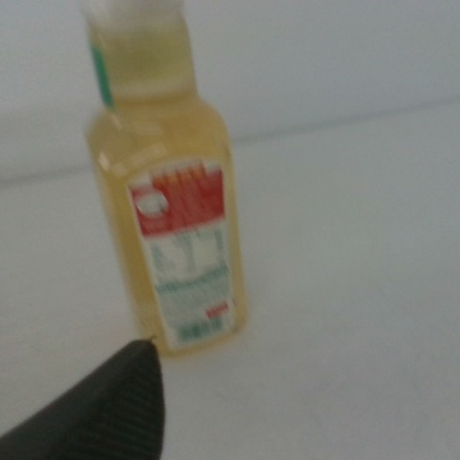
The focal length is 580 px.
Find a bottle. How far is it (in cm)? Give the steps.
Pixel: (157, 134)
Edges: (98, 186), (229, 154)
Apparent size = sqrt((229 - 98)^2 + (186 - 154)^2) = 135 px
Physical size: about 5.8 cm
Depth = focal length * physical size / apparent size = 580 * 5.8 / 135 = 24.9 cm
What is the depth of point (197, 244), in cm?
27.6
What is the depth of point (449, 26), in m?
0.549
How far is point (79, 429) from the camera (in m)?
0.084
